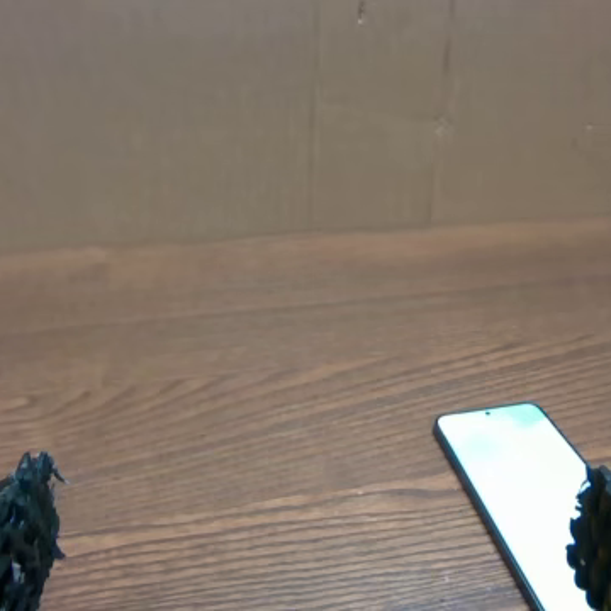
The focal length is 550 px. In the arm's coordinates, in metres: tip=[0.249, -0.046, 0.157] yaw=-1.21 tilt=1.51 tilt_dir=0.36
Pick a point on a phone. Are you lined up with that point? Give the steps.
Phone: at (520, 465)
Going straight down, the gripper lands: below the image
Error right in the image ~ 0.121 m
Error up in the image ~ 0.169 m
Image right, in the arm's axes = (cos(yaw), sin(yaw)) = (cos(-1.21), sin(-1.21)) = (0.353, -0.936)
Image up, in the arm's axes = (-sin(yaw), cos(yaw)) = (0.936, 0.353)
Move = error right * image right + error up * image up = 0.121 * (0.353, -0.936) + 0.169 * (0.936, 0.353) = (0.201, -0.054) m
New position = tip + move = (0.249, -0.046) + (0.201, -0.054) = (0.450, -0.100) m
Distance to move = sqrt(0.201**2 + (-0.054)**2) = 0.208 m
Lined up (within 0.02 m)? 0.208 >= 0.02, so no
